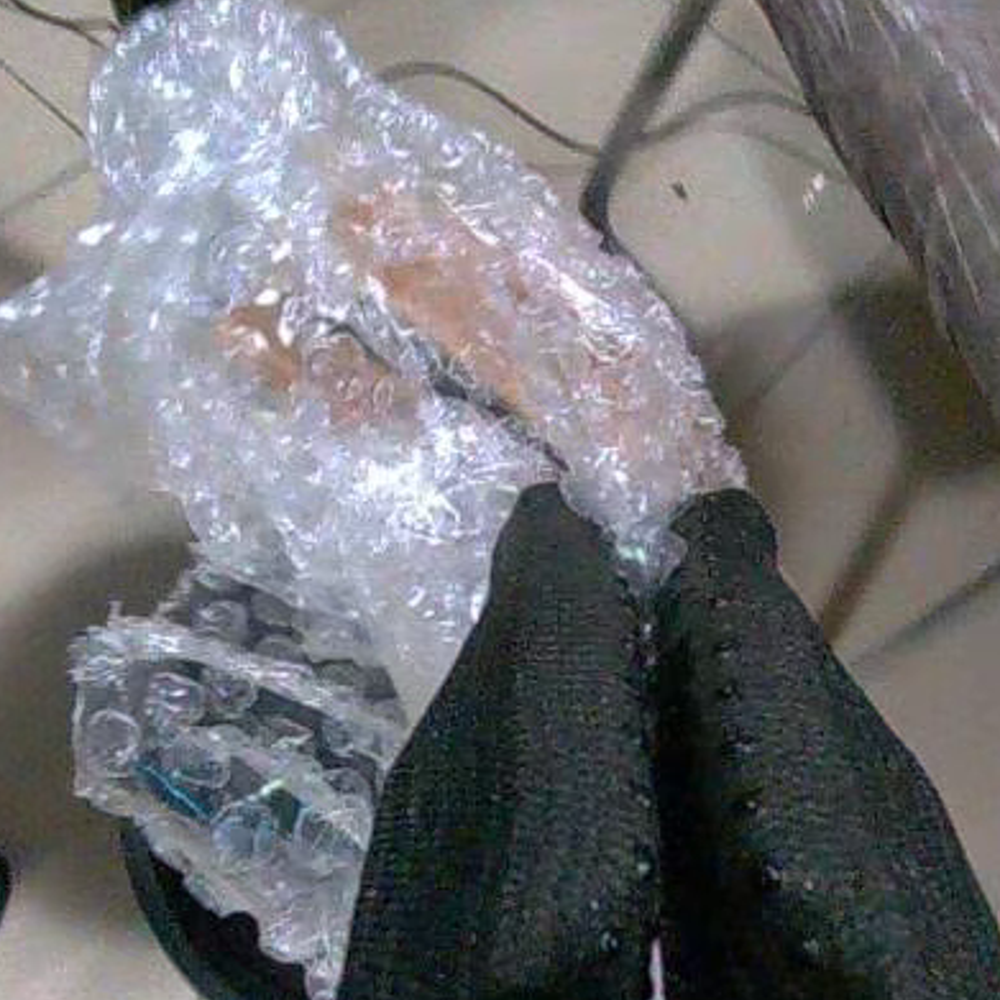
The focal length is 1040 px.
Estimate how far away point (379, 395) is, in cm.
11.5
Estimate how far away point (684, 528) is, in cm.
9.3
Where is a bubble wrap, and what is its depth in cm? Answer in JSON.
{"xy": [328, 320], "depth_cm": 11.9}
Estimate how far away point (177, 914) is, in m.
0.437
